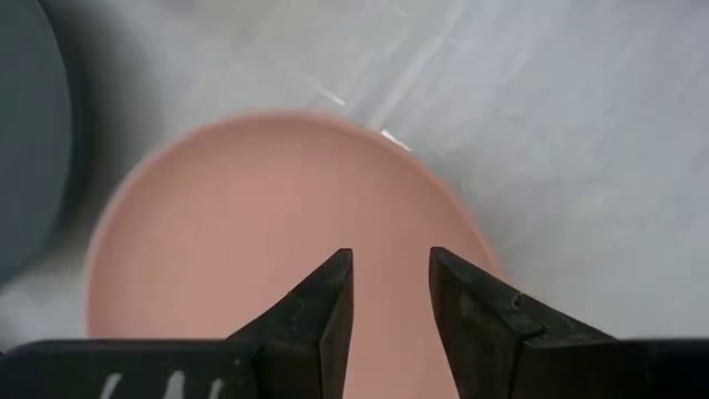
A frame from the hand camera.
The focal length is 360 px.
How far must the jaws travel forward to reach the level of the black plate at (38, 132)?
The axial distance from the jaws to the black plate at (38, 132) is 3.1 inches.
Looking at the gripper, is the black plate at (38, 132) off to its left or its right?
To center on the black plate at (38, 132), the arm must translate left.
